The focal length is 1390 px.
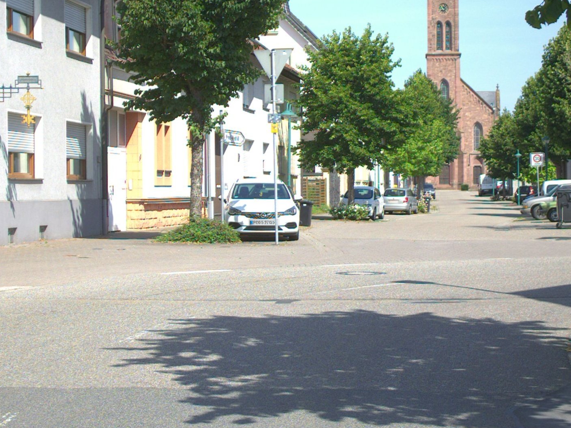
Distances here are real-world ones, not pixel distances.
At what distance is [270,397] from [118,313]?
592 centimetres

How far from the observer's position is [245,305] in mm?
16542

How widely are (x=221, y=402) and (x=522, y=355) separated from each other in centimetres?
339

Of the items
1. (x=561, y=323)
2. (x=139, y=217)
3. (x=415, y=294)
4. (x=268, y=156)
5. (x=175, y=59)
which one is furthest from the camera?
(x=268, y=156)

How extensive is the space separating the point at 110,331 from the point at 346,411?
5.08 metres

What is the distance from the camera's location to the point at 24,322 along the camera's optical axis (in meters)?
14.6

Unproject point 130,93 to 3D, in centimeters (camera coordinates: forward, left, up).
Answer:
(3713, 416, 322)

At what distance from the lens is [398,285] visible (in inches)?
760

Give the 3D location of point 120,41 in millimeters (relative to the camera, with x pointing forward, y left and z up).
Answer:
(37414, 4454, 4629)

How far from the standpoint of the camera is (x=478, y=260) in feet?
81.4

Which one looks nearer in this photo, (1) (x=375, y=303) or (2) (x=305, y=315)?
(2) (x=305, y=315)

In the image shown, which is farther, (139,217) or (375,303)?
(139,217)

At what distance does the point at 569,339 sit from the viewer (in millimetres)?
13171

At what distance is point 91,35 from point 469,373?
84.9ft

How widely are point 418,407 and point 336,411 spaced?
595 mm

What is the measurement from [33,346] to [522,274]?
1050 centimetres

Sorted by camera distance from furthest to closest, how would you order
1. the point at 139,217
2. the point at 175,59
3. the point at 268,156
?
the point at 268,156
the point at 139,217
the point at 175,59

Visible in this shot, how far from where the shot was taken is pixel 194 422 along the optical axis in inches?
346

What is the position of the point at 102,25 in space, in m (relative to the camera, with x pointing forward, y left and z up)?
(35.22, 4.66, 4.77)

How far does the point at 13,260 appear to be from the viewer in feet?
78.1

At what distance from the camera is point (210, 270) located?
21.9 meters

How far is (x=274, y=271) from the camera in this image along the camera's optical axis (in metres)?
21.8

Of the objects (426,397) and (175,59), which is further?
(175,59)
